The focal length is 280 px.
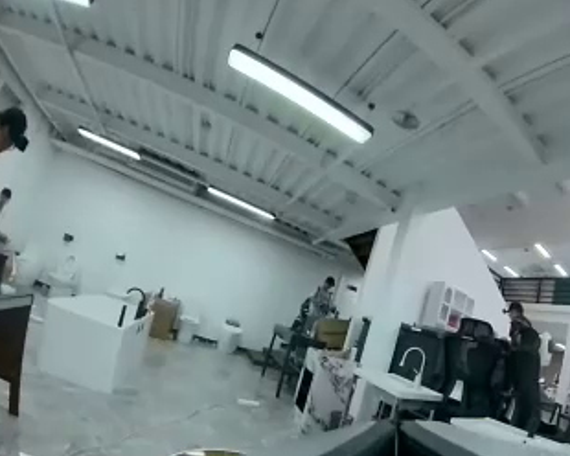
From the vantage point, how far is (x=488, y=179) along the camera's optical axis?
6.529ft

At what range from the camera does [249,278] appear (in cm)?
563.3

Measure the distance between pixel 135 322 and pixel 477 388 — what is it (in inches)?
119.38

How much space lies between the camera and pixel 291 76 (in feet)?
6.173

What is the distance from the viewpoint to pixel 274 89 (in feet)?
6.589

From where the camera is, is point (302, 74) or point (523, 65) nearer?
point (523, 65)

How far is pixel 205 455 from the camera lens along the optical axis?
94.7cm

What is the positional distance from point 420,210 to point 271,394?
2857 millimetres

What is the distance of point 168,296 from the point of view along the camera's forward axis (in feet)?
17.221

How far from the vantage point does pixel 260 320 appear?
18.073 ft

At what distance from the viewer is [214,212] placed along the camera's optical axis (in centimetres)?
574.6

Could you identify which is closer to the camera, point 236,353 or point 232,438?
point 232,438

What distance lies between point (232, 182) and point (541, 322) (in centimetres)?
680.8

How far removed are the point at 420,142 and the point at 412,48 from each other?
3.050 feet

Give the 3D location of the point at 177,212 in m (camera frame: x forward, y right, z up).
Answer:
(5.612, -2.055, 0.326)

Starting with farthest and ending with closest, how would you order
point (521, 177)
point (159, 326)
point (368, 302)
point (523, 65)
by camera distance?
point (159, 326) → point (368, 302) → point (521, 177) → point (523, 65)

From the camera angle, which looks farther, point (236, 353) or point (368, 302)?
point (236, 353)

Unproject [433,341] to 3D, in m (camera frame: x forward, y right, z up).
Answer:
(2.067, 1.270, -0.996)

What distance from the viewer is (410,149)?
2.461m

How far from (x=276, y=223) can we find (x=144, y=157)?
2.572 metres

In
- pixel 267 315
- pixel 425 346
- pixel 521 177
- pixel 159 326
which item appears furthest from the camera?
pixel 267 315

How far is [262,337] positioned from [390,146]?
4397 mm

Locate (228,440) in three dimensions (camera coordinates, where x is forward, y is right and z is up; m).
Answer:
(1.798, -0.535, -1.531)
